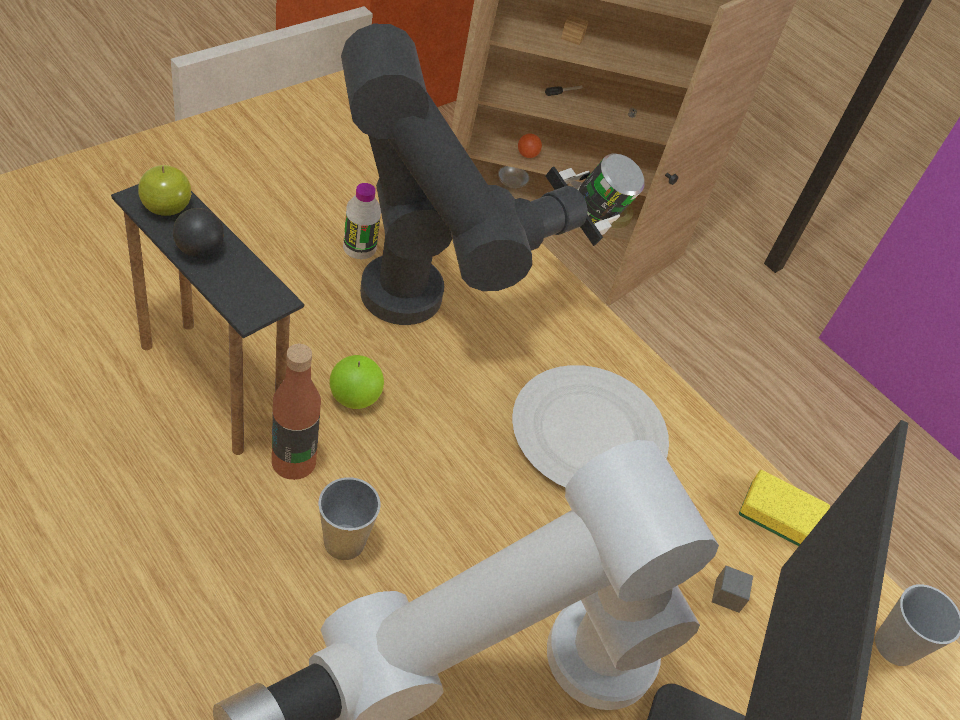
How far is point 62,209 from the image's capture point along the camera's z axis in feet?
5.338

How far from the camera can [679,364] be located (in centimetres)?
271.6

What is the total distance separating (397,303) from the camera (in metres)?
1.571

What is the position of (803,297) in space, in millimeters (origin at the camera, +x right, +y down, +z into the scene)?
(936, -181, 2967)

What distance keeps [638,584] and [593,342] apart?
0.720m

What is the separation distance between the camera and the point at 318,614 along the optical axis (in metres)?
1.265

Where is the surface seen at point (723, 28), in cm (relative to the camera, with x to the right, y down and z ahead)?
(51.7, -70.4, 217.8)

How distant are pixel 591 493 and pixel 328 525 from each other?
0.407m

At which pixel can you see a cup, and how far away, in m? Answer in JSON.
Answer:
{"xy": [347, 512], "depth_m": 1.330}

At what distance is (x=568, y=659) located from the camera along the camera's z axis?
1245 mm

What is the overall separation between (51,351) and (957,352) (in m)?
2.091

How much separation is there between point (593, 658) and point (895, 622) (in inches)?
16.02

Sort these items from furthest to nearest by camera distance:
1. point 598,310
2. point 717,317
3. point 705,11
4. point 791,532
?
point 717,317 > point 705,11 > point 598,310 > point 791,532

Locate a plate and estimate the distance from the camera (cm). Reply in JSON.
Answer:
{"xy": [581, 418], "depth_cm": 152.7}

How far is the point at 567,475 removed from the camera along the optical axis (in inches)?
56.97

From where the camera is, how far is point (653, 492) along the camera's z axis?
0.952 m

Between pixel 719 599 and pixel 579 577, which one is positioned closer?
pixel 579 577

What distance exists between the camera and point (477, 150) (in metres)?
2.843

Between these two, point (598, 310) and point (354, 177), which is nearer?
point (598, 310)
